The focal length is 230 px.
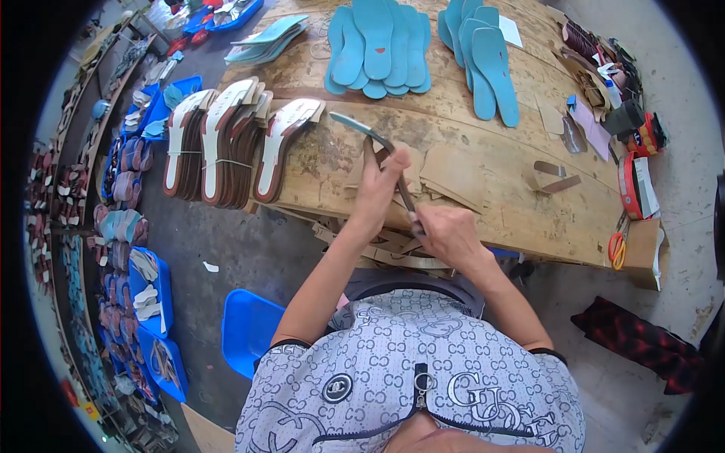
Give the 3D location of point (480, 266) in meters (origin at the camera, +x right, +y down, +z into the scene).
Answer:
(0.144, 0.057, 0.303)

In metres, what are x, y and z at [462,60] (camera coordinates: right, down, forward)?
(0.192, -0.381, 0.407)

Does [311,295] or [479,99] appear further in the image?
[479,99]

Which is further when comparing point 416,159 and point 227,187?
point 416,159

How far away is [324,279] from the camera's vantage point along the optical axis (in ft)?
0.989

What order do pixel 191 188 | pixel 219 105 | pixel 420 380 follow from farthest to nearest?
pixel 191 188
pixel 219 105
pixel 420 380

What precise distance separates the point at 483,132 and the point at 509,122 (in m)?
0.079

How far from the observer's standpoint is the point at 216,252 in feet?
3.920

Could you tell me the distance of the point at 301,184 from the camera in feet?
1.393

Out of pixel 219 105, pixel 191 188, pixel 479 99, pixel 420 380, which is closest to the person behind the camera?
pixel 420 380

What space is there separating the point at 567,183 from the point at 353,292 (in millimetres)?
575

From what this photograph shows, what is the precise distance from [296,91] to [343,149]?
0.652 ft

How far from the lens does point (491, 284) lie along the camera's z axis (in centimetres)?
30.4

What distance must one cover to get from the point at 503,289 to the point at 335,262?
0.248 meters

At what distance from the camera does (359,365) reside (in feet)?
0.659

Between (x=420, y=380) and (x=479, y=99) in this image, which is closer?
(x=420, y=380)

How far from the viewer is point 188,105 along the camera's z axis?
11.49 inches

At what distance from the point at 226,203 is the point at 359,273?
310 mm

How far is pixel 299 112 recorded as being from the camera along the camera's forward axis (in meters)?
0.398

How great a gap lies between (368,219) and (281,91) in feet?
1.326

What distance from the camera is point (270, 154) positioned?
393mm

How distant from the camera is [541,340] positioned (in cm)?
28.4

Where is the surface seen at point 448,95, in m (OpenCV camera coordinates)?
(0.154, -0.290, 0.439)
